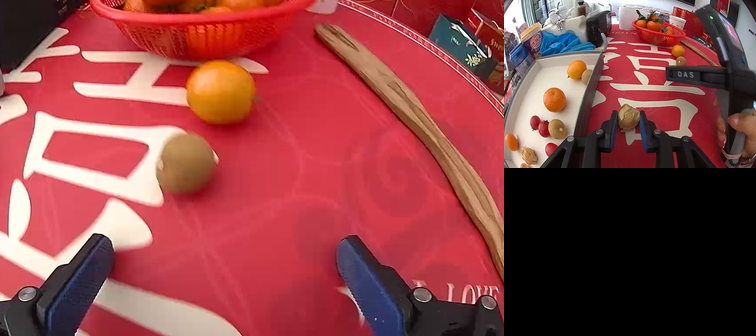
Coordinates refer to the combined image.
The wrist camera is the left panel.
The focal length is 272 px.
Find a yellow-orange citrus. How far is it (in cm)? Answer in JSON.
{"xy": [222, 91], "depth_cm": 12.7}
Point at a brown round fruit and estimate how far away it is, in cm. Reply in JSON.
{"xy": [186, 163], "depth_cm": 11.3}
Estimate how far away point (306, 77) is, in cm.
17.5
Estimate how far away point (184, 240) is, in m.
0.115
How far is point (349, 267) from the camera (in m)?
0.095
